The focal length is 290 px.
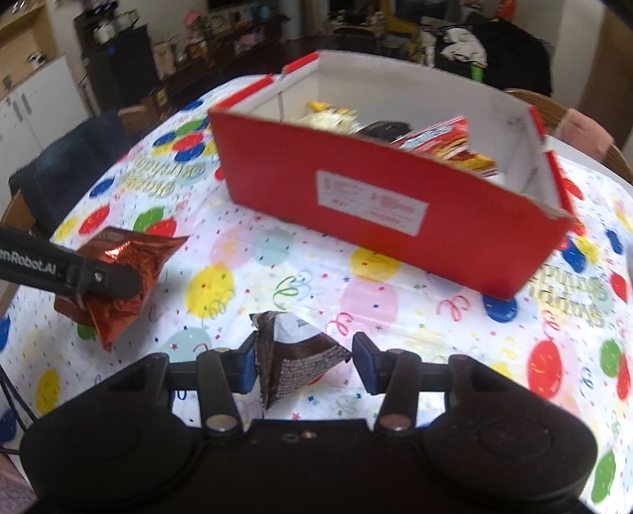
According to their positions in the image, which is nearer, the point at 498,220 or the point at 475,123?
the point at 498,220

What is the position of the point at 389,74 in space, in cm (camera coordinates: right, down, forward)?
(9.7, -24.0, 29.4)

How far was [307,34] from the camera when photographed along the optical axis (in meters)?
3.481

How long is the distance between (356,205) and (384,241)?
0.040 metres

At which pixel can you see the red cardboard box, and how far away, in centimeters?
(356,198), 20.7 centimeters

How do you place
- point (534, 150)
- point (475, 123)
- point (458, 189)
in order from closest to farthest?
point (458, 189)
point (534, 150)
point (475, 123)

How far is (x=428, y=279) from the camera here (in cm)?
22.9

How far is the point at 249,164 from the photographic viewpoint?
229 mm

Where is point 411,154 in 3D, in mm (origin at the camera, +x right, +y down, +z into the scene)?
(58, -67, 153)

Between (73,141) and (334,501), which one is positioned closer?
(334,501)

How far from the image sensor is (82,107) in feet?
4.117

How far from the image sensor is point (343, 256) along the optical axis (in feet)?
0.806

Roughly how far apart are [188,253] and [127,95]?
7.349 ft

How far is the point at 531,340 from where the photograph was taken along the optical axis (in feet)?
0.624

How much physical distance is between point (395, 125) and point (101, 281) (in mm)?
320

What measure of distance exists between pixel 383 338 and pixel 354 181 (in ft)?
0.369

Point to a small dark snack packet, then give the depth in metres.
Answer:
(293, 364), 0.125 metres

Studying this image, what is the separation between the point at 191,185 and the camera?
1.033 ft

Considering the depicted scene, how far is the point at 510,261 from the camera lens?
17.6 cm
